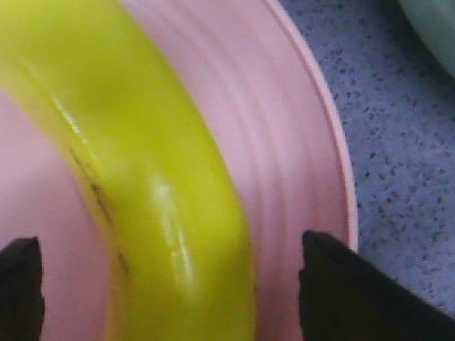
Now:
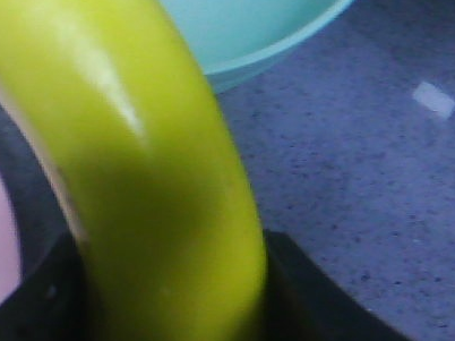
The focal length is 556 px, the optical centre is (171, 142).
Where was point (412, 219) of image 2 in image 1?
out of view
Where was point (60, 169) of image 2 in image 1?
moved
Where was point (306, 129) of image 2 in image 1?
out of view
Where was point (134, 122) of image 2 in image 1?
moved
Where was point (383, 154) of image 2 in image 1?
out of view
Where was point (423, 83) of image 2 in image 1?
out of view
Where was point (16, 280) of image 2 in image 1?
hidden
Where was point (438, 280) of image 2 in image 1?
out of view
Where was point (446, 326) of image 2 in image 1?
out of view
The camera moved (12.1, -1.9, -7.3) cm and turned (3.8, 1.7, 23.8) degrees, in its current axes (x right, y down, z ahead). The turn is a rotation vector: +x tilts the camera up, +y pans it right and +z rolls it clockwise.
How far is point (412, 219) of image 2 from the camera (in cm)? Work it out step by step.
Same point in image 1: out of view, so can't triangulate
Depth by eye ≈ 28.0 cm
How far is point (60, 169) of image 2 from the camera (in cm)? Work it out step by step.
Same point in image 1: it moved, so can't triangulate
Depth by eye ≈ 8.9 cm
